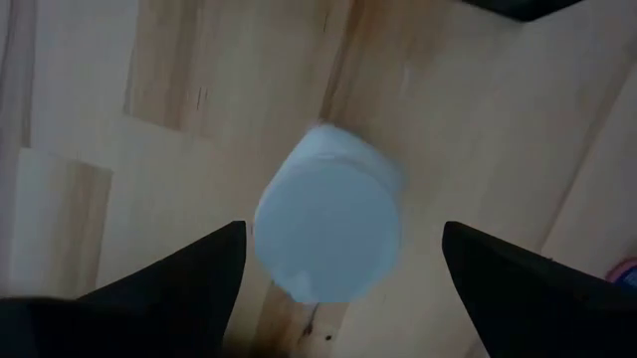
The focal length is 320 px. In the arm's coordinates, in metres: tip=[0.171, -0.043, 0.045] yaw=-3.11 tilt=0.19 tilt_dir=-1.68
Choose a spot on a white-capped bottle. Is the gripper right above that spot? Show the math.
White-capped bottle: pixel (325, 237)
Where the gripper would land: (350, 238)
Error right in the image ~ -0.009 m
Error up in the image ~ 0.008 m
Image right, in the arm's axes = (cos(yaw), sin(yaw)) = (cos(-3.11), sin(-3.11)) = (-1.000, -0.032)
Image up, in the arm's axes = (-sin(yaw), cos(yaw)) = (0.032, -1.000)
Move = error right * image right + error up * image up = -0.009 * (-1.000, -0.032) + 0.008 * (0.032, -1.000) = (0.009, -0.008) m
New position = tip + move = (0.171, -0.043) + (0.009, -0.008) = (0.180, -0.051) m
Distance to move = sqrt(0.009**2 + (-0.008)**2) = 0.012 m
Lined up (within 0.02 m)? 0.012 < 0.02, so yes
